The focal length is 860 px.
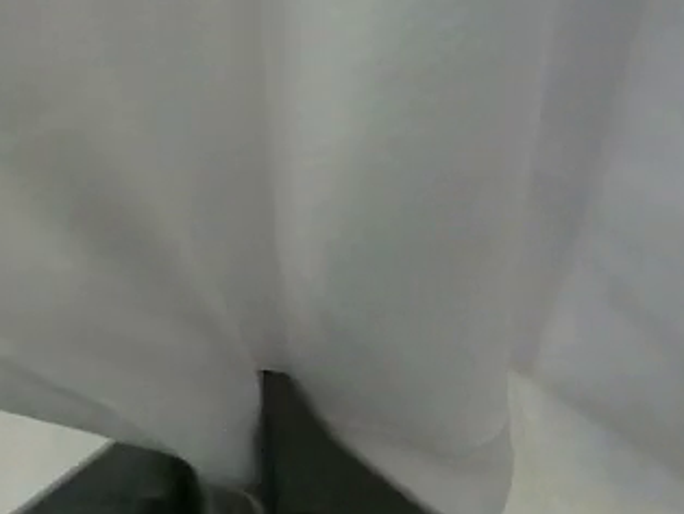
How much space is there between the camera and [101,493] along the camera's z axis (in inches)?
3.51

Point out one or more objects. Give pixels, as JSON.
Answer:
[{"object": "t-shirt", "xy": [227, 35]}]

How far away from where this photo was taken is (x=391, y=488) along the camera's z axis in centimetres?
9.5

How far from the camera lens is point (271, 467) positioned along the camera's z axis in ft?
0.335

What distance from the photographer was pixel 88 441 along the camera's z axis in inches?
17.05

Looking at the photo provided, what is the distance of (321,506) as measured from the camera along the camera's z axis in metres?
0.088

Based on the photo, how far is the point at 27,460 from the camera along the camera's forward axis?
43.4 centimetres
